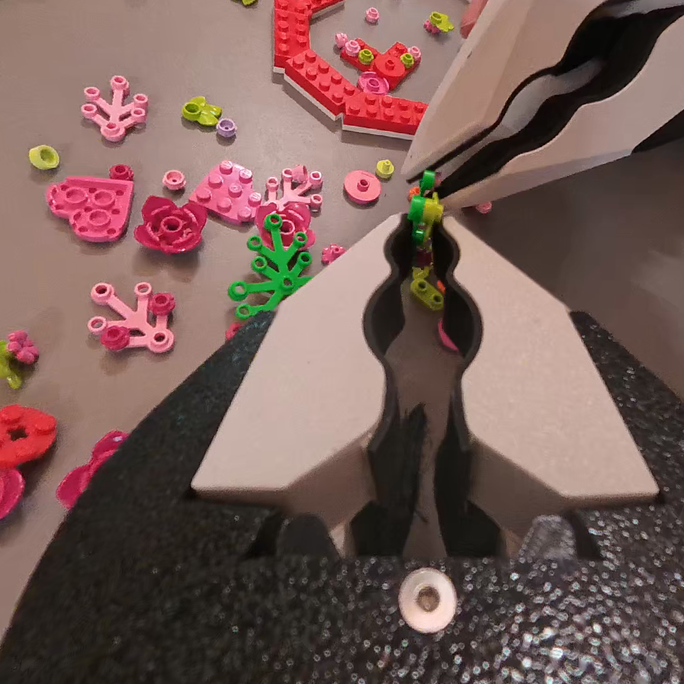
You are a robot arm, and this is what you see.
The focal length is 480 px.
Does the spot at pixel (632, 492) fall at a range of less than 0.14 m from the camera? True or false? True.
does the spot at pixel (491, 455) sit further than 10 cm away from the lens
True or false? False.
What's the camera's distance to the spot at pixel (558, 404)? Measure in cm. 7 cm from the camera.
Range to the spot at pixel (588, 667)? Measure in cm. The depth is 5 cm.
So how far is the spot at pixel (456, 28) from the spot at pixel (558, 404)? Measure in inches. About 11 in apart.
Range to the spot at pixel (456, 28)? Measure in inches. Somewhere near 10 in.
